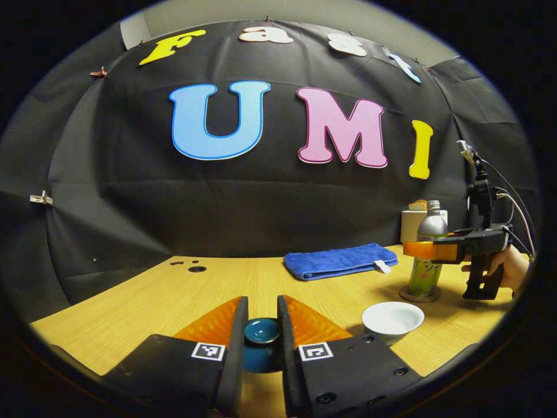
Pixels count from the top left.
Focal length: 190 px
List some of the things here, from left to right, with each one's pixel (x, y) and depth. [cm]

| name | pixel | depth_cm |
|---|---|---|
| blue letter U | [190, 136] | 50.4 |
| blue towel | [319, 265] | 47.0 |
| pink letter M | [324, 113] | 52.0 |
| white box | [411, 219] | 60.6 |

